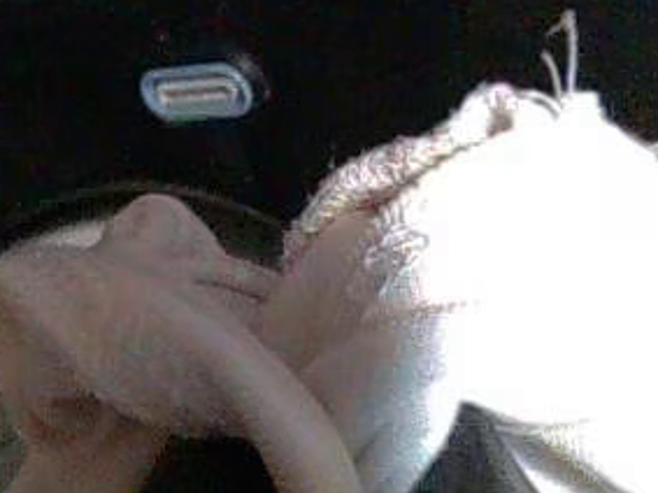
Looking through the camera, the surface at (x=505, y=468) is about 0.073 m away.
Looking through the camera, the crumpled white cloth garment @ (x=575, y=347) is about 0.089 m away.
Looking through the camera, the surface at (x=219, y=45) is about 0.247 m away.
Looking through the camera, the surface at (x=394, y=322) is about 0.076 m away.
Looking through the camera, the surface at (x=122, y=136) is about 0.287 m away.
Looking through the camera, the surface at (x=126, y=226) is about 0.097 m away.
